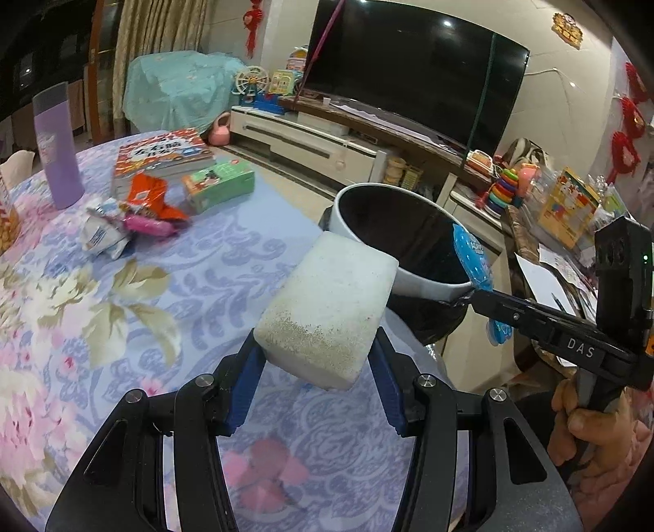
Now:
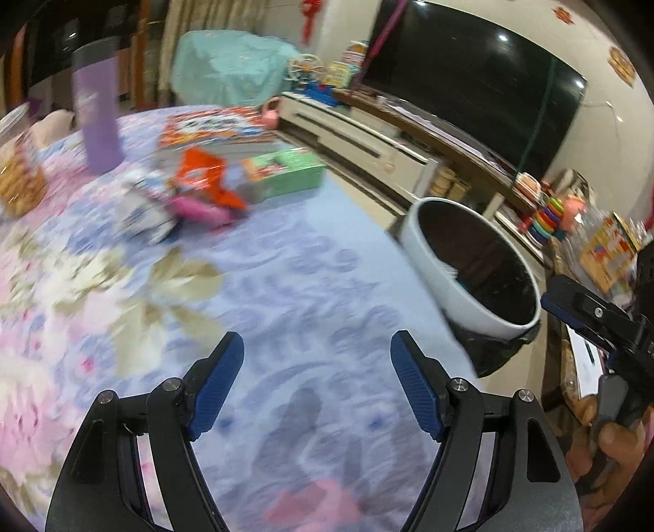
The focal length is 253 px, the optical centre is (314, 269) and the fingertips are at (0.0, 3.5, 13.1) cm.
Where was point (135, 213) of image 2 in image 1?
[97, 234]
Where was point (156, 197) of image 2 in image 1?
[112, 219]
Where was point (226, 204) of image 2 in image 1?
[170, 217]
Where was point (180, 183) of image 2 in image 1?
[131, 205]
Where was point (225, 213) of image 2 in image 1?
[170, 225]
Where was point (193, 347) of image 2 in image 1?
[149, 334]
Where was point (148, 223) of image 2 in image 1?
[108, 242]
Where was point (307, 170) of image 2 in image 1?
[238, 178]
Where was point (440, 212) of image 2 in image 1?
[370, 195]
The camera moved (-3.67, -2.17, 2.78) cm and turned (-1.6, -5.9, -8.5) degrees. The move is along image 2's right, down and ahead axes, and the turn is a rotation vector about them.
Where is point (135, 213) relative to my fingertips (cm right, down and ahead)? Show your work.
Same point in image 1: (97, 234)
Lens distortion: too large to triangulate
Depth ≈ 16.1 cm
Right of the camera ≈ -14.3 cm
Down from the camera ≈ -4.5 cm
From the fingertips = (right, down, depth) − fingertips = (-14.3, -4.5, 16.1) − (0.0, 3.5, 13.1) = (-14.3, -8.0, 3.0) cm
Would closing now pinch that exact spot? no
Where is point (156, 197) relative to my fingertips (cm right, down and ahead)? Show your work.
Same point in image 1: (112, 219)
Lens distortion: too large to triangulate
Depth ≈ 16.4 cm
Right of the camera ≈ -12.3 cm
Down from the camera ≈ -5.6 cm
From the fingertips = (right, down, depth) − fingertips = (-12.3, -5.6, 16.4) − (0.0, 3.5, 13.1) = (-12.3, -9.1, 3.3) cm
Would closing now pinch that exact spot? no
